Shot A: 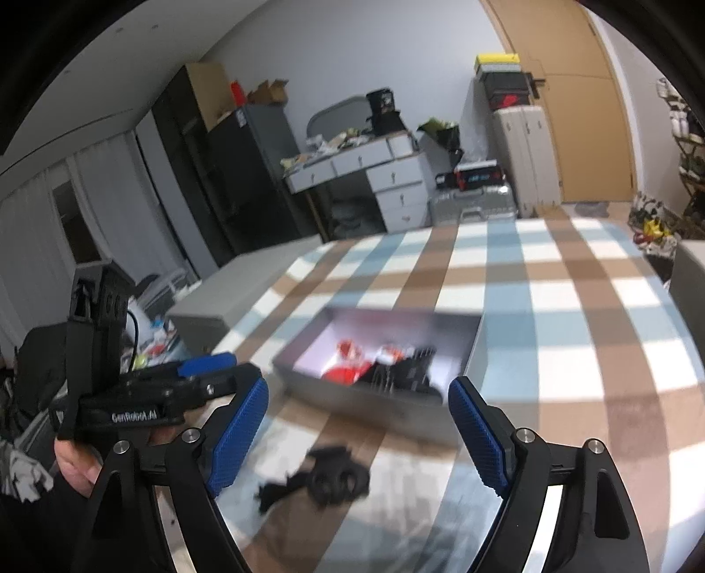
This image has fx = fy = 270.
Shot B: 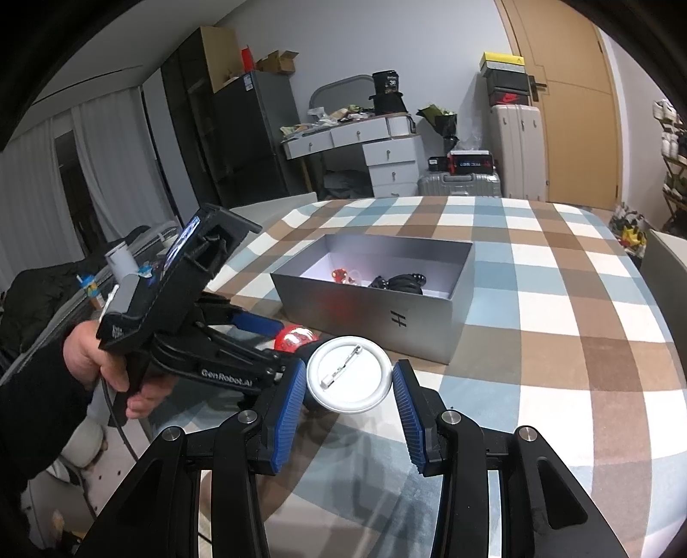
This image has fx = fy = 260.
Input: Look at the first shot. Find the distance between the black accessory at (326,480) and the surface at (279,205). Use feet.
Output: About 6.8 ft.
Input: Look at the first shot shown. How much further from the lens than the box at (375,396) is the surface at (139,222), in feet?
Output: My estimate is 7.2 ft.
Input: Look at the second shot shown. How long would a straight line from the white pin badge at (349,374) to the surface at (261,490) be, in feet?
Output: Looks like 0.4 ft.
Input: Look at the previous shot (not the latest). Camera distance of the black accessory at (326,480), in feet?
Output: Close to 0.5 ft.
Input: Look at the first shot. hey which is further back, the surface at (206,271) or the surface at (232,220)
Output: It's the surface at (206,271).
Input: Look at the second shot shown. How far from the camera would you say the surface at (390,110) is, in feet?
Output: About 4.5 ft from the camera.
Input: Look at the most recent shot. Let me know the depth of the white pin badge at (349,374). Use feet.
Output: Roughly 0.4 ft.
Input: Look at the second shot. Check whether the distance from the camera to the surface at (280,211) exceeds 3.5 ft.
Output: Nope
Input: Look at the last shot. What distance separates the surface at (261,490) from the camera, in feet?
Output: The depth is 0.5 ft.
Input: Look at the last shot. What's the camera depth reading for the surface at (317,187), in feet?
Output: The surface at (317,187) sits about 6.7 ft away.
